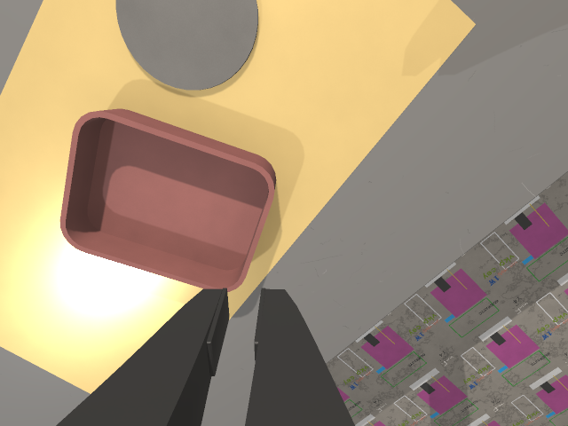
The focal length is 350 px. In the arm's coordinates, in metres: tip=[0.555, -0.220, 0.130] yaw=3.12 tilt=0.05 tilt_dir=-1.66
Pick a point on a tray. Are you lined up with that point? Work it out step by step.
Tray: at (164, 199)
Spot straight below the gripper: (264, 208)
Gap right in the image ≈ -0.087 m
Gap up in the image ≈ -0.002 m
Image right, in the arm's axes = (cos(yaw), sin(yaw)) = (cos(3.12), sin(3.12)) = (-1.000, 0.022)
Image up, in the arm's axes = (-sin(yaw), cos(yaw)) = (-0.022, -1.000)
Move = gap right × image right + gap up × image up = -0.087 × (-1.000, 0.022) + (-0.002) × (-0.022, -1.000) = (0.087, 0.000) m
New position = tip + move = (0.555, -0.220) + (0.087, 0.000) = (0.642, -0.220) m
Length of the move = √(0.087² + 0.000²) = 0.087 m
Lined up (within 0.02 m)? 0.087 ≥ 0.02, so no
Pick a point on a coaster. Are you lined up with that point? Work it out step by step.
Coaster: at (189, 38)
Spot straight below the gripper: (264, 208)
Gap right in the image ≈ -0.054 m
Gap up in the image ≈ 0.120 m
Image right, in the arm's axes = (cos(yaw), sin(yaw)) = (cos(3.12), sin(3.12)) = (-1.000, 0.022)
Image up, in the arm's axes = (-sin(yaw), cos(yaw)) = (-0.022, -1.000)
Move = gap right × image right + gap up × image up = -0.054 × (-1.000, 0.022) + 0.120 × (-0.022, -1.000) = (0.051, -0.121) m
New position = tip + move = (0.555, -0.220) + (0.051, -0.121) = (0.606, -0.341) m
Length of the move = √(0.051² + (-0.121)²) = 0.131 m
Lined up (within 0.02 m)? 0.131 ≥ 0.02, so no
